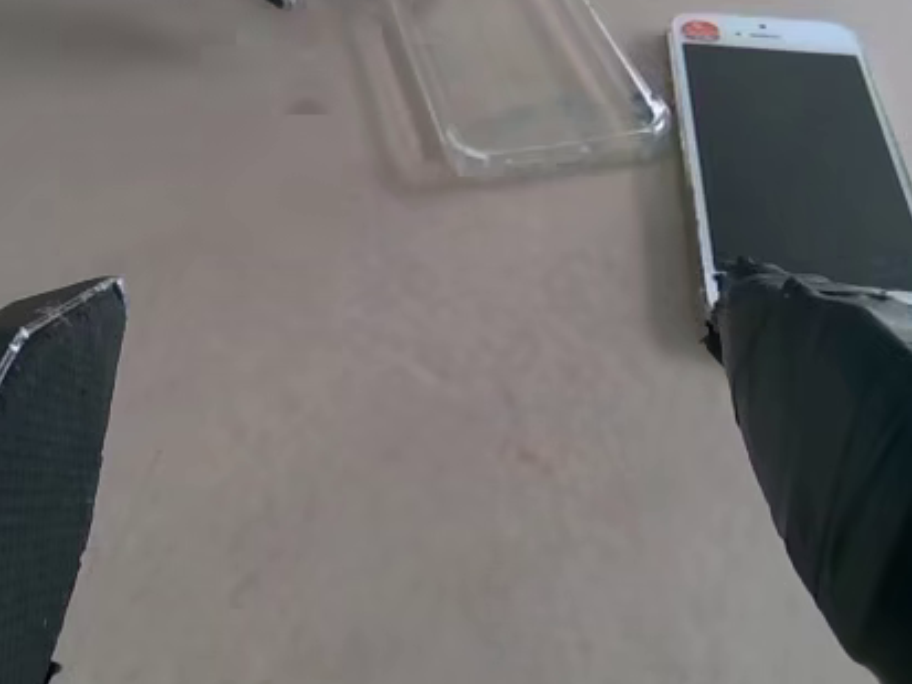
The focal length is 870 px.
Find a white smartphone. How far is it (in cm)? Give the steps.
Position in the image: (762, 208)
Edges: (689, 183), (897, 153)
Size in the image = √((897 - 689)² + (183 - 153)²) = 210 px
Real size ≈ 5.6 cm
Distance from the camera = focal length · real size / size in the image = 870 · 5.6 / 210 = 23.2 cm
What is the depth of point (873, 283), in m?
0.198
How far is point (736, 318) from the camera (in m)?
0.097
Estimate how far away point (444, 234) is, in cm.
21.8
